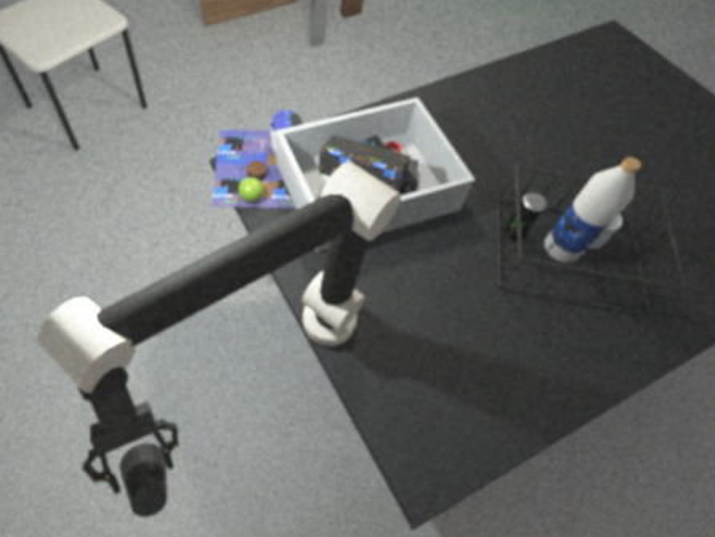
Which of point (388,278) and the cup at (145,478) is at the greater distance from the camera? point (388,278)
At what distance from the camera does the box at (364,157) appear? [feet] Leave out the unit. 4.2
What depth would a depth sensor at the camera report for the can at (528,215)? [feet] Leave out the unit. 4.2
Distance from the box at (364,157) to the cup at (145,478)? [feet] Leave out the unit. 2.7
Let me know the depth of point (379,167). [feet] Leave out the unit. 4.1
